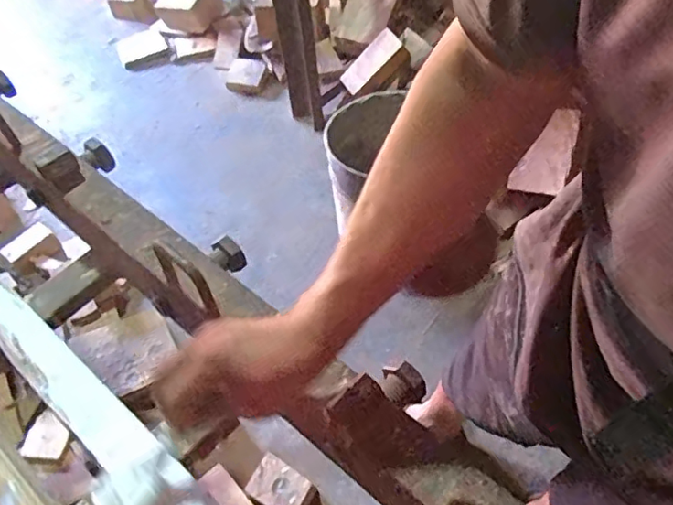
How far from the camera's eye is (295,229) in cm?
167.9

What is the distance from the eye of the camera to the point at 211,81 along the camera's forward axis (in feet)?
6.55

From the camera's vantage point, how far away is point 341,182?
4.149 feet

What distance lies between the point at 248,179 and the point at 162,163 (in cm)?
30.0

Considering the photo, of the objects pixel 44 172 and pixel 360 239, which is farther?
pixel 44 172

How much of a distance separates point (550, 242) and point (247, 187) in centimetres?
126.6

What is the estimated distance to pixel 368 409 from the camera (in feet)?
1.67

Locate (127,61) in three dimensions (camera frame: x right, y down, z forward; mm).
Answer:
(-752, -686, 2063)

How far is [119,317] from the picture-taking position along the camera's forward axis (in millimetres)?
1401

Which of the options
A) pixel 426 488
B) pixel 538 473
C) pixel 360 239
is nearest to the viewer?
pixel 360 239

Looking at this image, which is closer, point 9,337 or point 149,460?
point 149,460

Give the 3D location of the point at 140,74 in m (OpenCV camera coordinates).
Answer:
(-0.695, -0.630, 2.032)

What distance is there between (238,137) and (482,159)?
153.1 cm

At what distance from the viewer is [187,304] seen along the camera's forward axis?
58.5 centimetres

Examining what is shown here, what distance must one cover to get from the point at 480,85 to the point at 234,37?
1889 millimetres

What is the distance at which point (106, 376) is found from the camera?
4.168 ft

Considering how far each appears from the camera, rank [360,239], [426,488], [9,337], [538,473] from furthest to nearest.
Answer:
[538,473]
[9,337]
[426,488]
[360,239]

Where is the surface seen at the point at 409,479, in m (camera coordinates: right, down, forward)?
(0.061, 0.190, 0.476)

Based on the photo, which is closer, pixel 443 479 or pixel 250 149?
pixel 443 479

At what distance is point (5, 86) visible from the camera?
887mm

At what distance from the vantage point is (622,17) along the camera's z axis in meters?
0.26

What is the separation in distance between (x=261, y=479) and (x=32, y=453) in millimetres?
473

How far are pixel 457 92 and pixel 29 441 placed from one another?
47.22 inches
